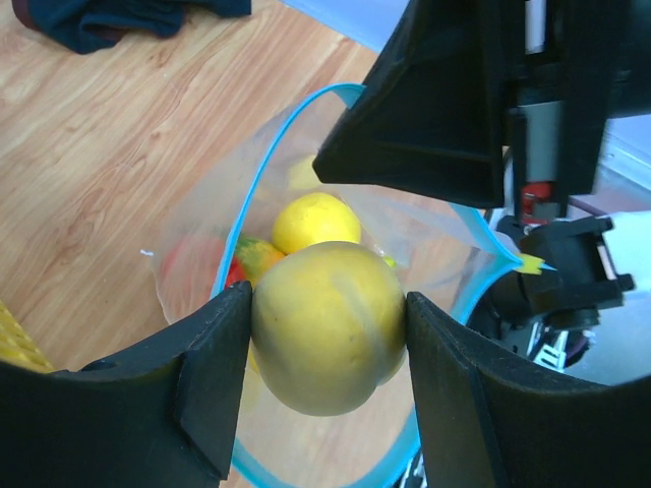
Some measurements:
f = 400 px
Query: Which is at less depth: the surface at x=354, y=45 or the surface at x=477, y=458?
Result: surface at x=477, y=458
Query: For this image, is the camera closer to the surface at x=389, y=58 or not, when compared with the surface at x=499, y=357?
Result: no
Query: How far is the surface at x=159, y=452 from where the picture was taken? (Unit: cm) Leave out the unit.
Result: 6.8
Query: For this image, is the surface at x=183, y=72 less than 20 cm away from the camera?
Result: no
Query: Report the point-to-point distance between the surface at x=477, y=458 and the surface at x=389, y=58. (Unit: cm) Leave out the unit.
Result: 11.1
